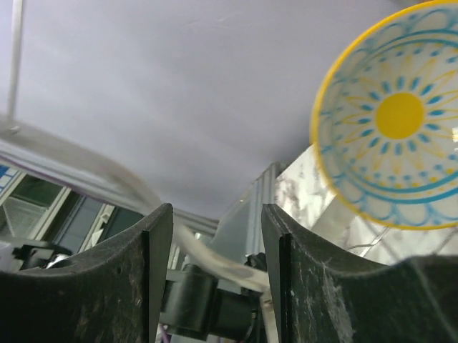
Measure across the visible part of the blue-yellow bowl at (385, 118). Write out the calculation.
True size ≈ 11.3 cm
Opposite edges: (384, 19), (384, 224)
Size in the image = 224 - 19 = 205 px
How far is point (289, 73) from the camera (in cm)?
42.1
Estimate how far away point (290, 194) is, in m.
0.462
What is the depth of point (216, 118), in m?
0.505
